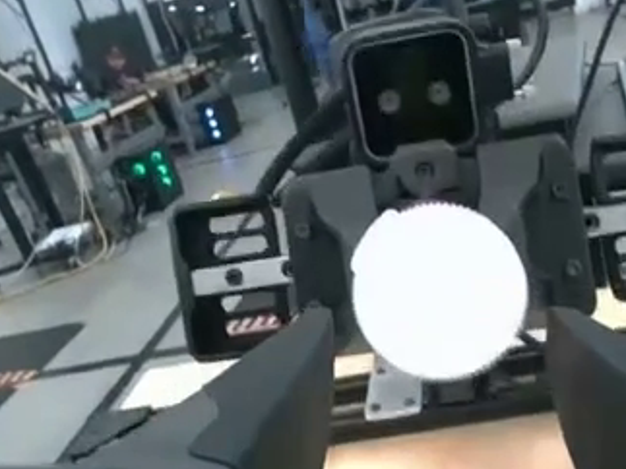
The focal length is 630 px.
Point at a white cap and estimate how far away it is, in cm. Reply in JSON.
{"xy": [440, 280], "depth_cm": 9.5}
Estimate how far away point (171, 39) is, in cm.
506.6
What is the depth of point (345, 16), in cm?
40.2
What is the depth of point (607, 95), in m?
1.013
